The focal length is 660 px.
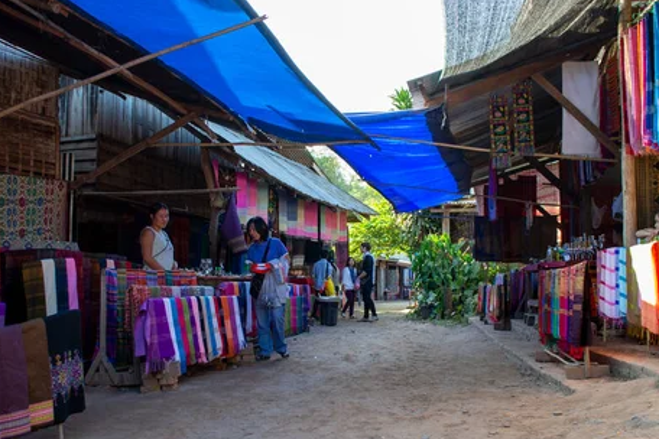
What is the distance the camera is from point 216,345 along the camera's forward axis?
6.74 meters

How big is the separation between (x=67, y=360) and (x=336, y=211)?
539 inches

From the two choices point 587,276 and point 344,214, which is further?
point 344,214

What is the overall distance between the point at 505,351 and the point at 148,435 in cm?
553

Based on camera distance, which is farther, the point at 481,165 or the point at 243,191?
the point at 481,165

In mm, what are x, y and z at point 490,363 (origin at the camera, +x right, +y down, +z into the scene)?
(1900, 1696, 7793)

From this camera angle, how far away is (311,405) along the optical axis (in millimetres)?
5341

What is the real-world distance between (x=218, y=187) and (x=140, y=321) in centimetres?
512

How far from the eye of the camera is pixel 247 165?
37.3 feet

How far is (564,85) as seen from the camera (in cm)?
874

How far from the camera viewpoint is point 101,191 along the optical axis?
9.78 metres

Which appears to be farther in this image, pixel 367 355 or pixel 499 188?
pixel 499 188

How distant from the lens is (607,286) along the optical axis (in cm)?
641

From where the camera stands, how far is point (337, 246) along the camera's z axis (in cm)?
1963

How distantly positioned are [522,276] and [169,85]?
6.32m

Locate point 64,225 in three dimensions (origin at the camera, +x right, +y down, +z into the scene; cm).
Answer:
(-330, 8, 827)

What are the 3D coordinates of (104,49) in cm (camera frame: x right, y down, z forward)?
(-257, -194, 765)

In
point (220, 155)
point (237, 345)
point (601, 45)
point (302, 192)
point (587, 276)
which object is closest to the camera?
point (587, 276)

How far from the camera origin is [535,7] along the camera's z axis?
855cm

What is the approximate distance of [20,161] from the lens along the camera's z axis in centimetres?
776

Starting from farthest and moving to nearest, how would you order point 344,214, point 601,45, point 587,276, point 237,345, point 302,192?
point 344,214 > point 302,192 > point 601,45 > point 237,345 > point 587,276

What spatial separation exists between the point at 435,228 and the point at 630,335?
1948 centimetres

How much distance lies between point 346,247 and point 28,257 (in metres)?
13.8
